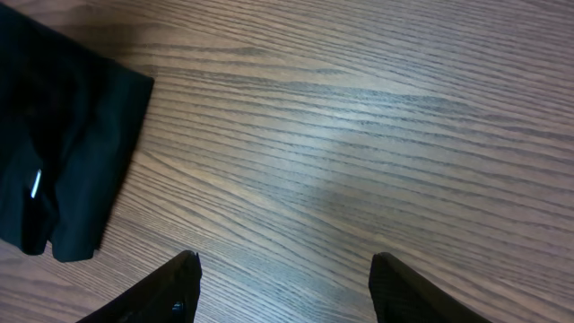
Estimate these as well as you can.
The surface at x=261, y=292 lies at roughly 10 in from the camera.
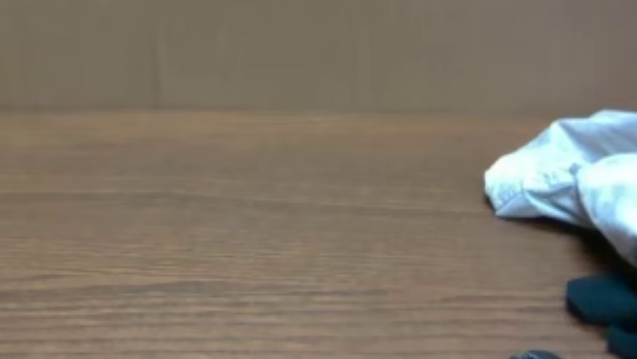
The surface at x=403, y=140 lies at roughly 23 in from the camera.
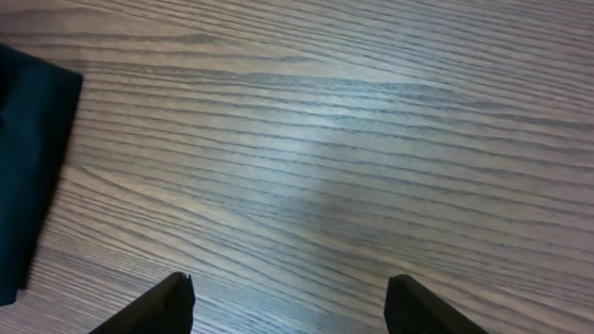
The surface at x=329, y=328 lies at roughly 10 in from the camera.
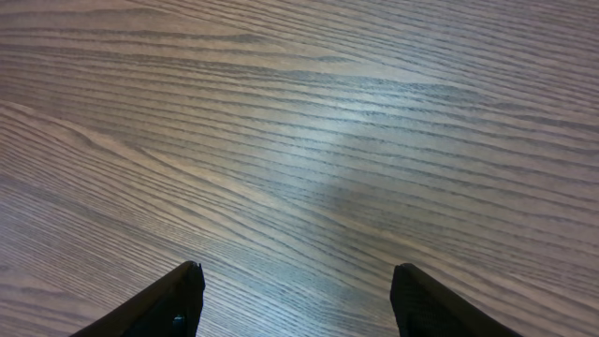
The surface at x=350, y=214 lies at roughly 10 in from the camera.
